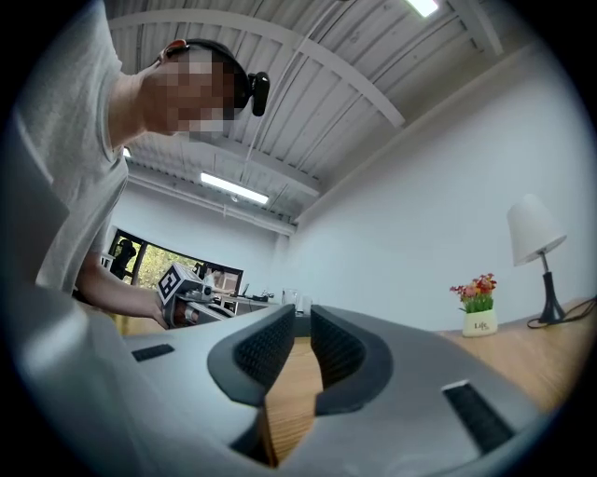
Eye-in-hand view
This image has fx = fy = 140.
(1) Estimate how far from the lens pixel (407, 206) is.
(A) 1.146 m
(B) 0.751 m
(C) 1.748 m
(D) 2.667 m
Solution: A
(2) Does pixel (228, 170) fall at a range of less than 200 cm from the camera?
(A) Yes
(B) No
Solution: B
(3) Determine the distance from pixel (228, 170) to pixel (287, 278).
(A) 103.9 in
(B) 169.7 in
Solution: A
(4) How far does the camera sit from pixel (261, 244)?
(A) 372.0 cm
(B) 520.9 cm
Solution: A
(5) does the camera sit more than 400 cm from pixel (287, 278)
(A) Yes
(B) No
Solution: B
